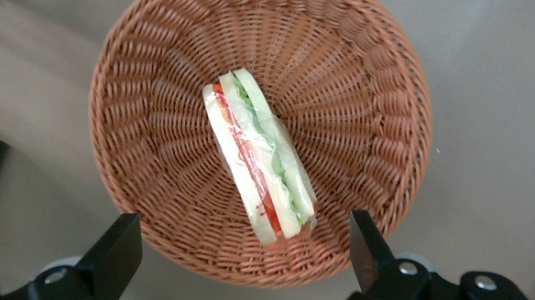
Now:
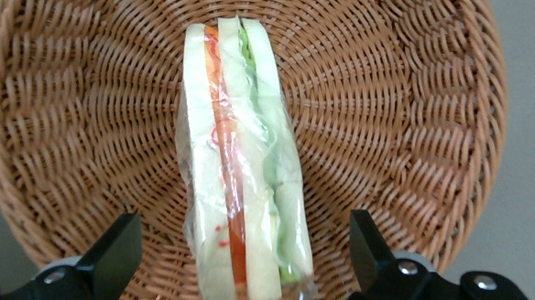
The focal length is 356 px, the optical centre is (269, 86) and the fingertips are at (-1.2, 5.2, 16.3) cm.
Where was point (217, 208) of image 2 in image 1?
[253, 197]
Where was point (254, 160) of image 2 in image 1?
[266, 163]
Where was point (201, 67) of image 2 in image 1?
[219, 115]
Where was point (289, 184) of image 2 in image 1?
[289, 169]
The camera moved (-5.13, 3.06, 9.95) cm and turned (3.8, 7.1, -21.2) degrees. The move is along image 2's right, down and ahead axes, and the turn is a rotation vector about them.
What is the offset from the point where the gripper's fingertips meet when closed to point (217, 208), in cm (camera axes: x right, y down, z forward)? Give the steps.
Same point in image 1: (253, 197)
Lens distortion: small
Corrected for the turn = (253, 197) rotated by (-3.8, -7.1, 21.2) degrees = (163, 203)
Shift in x = 163 - 217 = -54 px
Pixels from centre = 163 - 269 = -106 px
Depth = (focal length * move right - pixels from centre * move ahead) / shift = (356 * (-5.13) - (-106) * 9.95) / (-54) = (-1826.28 - (-1054.7)) / (-54) = -771.58 / (-54) = 14.3 cm
Right of the camera = (x - centre x) * depth / focal length = (217 - 269) * 14.3 / 356 = -2.1 cm
Down from the camera = (y - centre y) * depth / focal length = (208 - 86) * 14.3 / 356 = 4.9 cm
Offset = (right, down, depth) - fingertips = (-2.1, 4.9, 14.3) - (-1.2, 5.2, 16.3) = (-0.9, -0.3, -2.0) cm
Would the fingertips close on that exact spot? yes
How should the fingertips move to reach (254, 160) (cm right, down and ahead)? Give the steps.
Same point in image 1: (266, 163)
Lens distortion: small
Corrected for the turn = (266, 163) rotated by (-3.8, -7.1, 21.2) degrees = (189, 174)
Shift in x = 189 - 254 = -65 px
Pixels from centre = 189 - 269 = -80 px
Depth = (focal length * move right - pixels from centre * move ahead) / shift = (356 * (-5.13) - (-80) * 9.95) / (-65) = (-1826.28 - (-796)) / (-65) = -1030.28 / (-65) = 15.9 cm
Right of the camera = (x - centre x) * depth / focal length = (254 - 269) * 15.9 / 356 = -0.7 cm
Down from the camera = (y - centre y) * depth / focal length = (160 - 86) * 15.9 / 356 = 3.3 cm
Offset = (right, down, depth) - fingertips = (-0.7, 3.3, 15.9) - (-1.2, 5.2, 16.3) = (0.5, -1.9, -0.4) cm
Would the fingertips close on that exact spot? no
